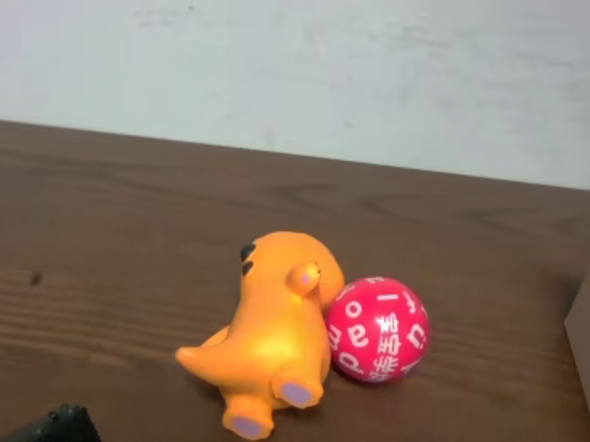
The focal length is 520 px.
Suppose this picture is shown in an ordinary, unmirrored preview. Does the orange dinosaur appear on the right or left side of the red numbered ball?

left

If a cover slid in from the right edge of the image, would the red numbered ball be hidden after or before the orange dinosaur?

before

